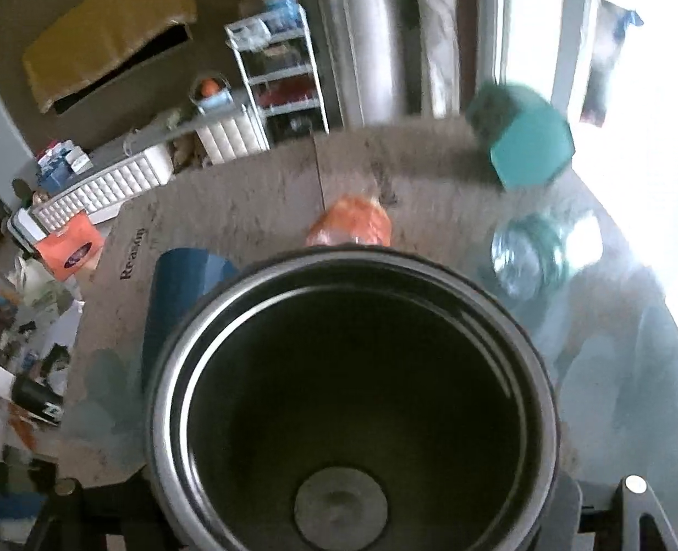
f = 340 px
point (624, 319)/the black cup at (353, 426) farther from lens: point (624, 319)
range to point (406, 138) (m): 0.408
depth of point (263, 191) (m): 0.388
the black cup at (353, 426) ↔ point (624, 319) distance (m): 0.266
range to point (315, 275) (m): 0.079
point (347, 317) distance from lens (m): 0.087
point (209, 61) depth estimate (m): 1.454
